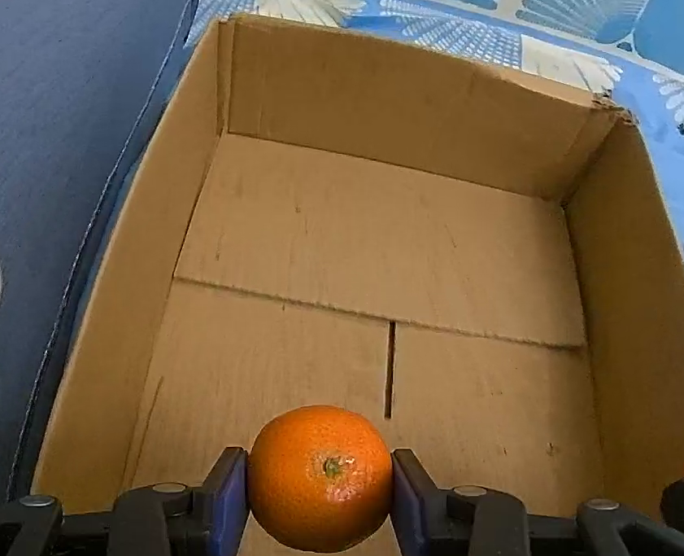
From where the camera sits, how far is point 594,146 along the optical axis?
38.8 centimetres

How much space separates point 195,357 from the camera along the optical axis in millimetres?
321

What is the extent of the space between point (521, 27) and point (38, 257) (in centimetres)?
55.4

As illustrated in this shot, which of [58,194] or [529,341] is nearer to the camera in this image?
[58,194]

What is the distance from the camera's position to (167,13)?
445mm

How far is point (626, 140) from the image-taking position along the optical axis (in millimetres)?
361

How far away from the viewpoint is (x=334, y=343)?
1.128ft

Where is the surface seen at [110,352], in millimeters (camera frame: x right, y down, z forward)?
(-100, 31, 246)

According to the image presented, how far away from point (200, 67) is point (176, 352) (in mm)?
161

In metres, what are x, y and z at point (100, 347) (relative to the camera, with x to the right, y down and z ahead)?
(-0.098, 0.027, 0.230)

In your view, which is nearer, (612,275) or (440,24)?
(612,275)

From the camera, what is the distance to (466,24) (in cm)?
57.9

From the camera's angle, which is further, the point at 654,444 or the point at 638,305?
the point at 638,305

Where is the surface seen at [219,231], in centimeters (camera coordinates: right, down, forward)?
(-7.6, -2.9, 36.9)

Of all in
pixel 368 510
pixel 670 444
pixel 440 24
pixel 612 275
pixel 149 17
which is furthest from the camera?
pixel 440 24

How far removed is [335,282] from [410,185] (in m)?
0.103

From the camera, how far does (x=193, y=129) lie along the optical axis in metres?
0.340

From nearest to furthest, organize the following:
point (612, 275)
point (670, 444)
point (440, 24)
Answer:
point (670, 444) → point (612, 275) → point (440, 24)

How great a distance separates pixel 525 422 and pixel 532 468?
0.094 feet

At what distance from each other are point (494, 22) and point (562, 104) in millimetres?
294

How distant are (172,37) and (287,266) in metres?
0.247

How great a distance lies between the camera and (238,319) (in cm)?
34.0

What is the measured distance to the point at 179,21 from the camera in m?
0.489
